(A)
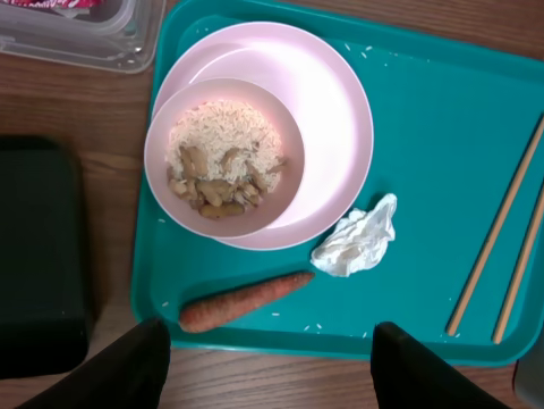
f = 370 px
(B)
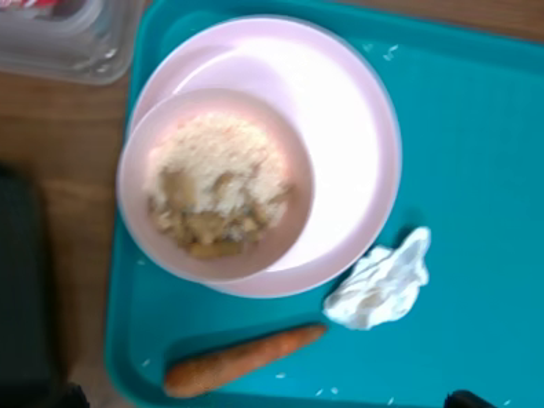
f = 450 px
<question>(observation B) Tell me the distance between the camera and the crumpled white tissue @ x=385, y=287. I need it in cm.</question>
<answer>32.8 cm</answer>
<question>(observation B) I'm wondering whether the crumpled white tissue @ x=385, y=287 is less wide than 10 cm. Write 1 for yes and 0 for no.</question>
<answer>1</answer>
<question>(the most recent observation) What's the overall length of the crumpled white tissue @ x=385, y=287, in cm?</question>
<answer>9.2 cm</answer>
